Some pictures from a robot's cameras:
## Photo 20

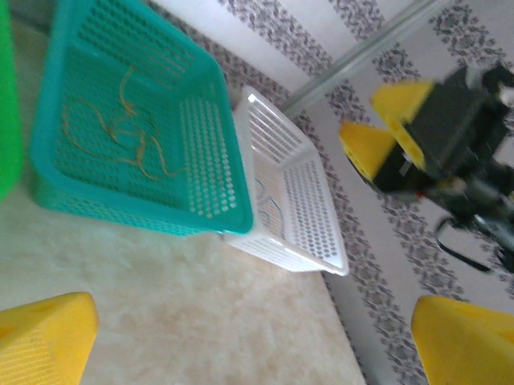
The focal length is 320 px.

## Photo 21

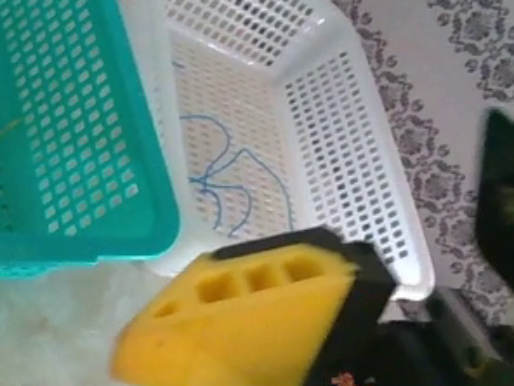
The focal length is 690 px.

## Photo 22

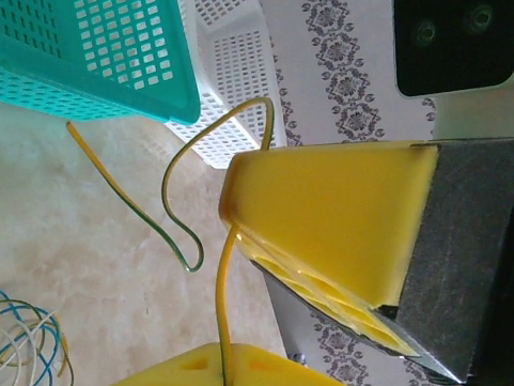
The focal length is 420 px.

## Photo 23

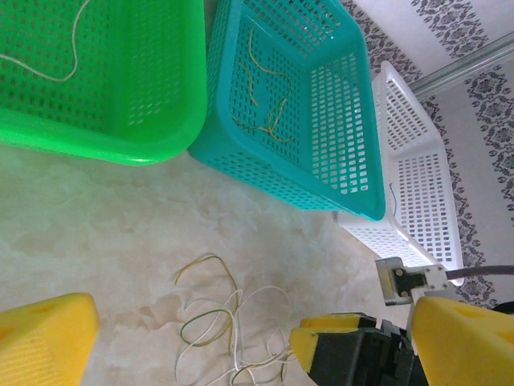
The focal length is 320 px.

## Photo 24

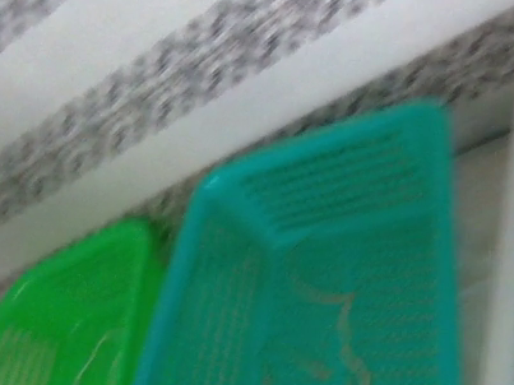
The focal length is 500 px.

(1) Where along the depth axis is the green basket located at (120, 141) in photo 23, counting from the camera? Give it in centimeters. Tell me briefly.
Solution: Roughly 19.0 cm.
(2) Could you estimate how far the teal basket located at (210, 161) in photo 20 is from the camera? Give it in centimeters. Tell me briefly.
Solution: Close to 48.6 cm.
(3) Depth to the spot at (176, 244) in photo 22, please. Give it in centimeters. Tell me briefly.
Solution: 47.0 cm, roughly.
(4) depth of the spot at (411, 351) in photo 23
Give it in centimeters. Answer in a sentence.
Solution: The camera is 24.2 cm from the spot at (411, 351) in photo 23.
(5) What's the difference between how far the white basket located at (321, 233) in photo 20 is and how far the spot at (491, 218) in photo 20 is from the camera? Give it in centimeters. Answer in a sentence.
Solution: It's 38.9 cm farther away.
